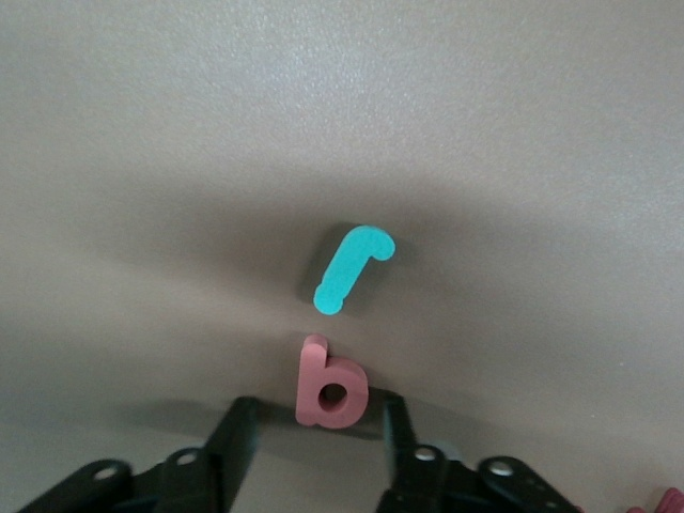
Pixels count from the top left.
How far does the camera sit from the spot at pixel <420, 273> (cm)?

14.1

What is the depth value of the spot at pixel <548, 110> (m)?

0.128

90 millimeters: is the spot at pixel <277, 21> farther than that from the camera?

Yes

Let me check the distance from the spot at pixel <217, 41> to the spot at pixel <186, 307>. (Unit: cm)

8.5

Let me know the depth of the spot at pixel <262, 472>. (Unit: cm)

16.0

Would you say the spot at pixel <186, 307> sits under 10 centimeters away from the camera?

No

